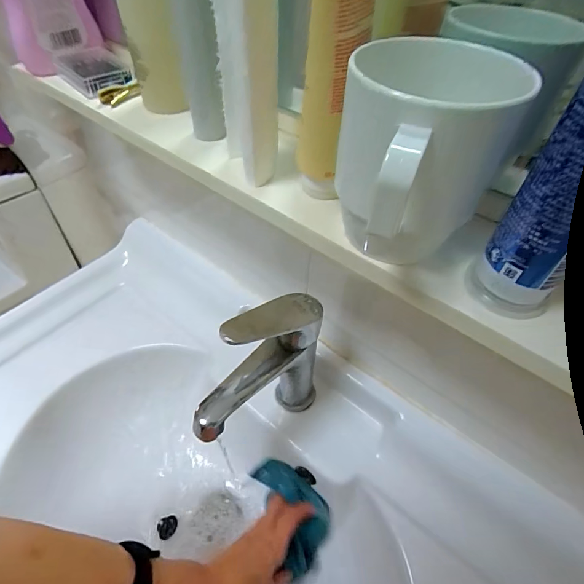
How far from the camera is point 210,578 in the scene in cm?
36.4

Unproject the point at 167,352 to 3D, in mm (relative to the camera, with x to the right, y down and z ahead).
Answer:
(-191, 93, 574)

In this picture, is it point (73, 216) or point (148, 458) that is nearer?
point (148, 458)

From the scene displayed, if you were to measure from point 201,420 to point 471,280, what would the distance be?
0.856 ft

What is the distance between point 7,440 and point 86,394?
106 millimetres

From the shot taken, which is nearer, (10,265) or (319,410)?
(319,410)

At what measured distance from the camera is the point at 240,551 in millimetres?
394

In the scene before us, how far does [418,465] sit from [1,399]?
1.850 ft

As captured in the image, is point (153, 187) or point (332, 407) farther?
point (153, 187)

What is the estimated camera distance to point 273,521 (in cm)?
42.4

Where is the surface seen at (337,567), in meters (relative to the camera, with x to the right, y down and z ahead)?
(0.058, 0.348, 0.472)

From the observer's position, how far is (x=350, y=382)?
494 mm

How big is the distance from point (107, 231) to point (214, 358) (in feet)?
2.833

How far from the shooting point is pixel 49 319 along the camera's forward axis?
59.3 centimetres

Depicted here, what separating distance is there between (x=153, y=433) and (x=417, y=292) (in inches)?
20.08

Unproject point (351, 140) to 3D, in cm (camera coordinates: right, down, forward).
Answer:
(2.9, -7.4, 18.3)

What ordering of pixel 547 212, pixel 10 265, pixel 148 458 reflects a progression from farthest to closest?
1. pixel 10 265
2. pixel 148 458
3. pixel 547 212

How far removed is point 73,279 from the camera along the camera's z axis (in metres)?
0.628

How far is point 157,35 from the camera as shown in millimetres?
287

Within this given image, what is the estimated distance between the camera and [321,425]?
0.503 metres

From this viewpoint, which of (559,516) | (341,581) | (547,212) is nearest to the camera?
(547,212)

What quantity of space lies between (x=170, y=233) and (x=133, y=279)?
0.101 m

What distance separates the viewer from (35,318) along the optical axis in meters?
0.587
